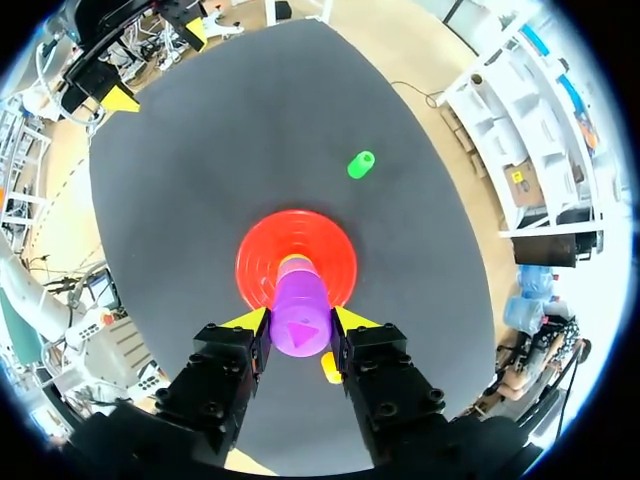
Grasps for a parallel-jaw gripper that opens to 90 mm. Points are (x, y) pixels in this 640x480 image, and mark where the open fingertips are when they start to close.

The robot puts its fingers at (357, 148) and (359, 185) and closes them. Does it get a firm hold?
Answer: Yes

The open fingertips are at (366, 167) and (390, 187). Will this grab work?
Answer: No

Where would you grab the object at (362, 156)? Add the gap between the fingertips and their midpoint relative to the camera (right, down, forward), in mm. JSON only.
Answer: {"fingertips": [[347, 156], [371, 177]], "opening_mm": 47, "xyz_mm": [76, -98, 294]}

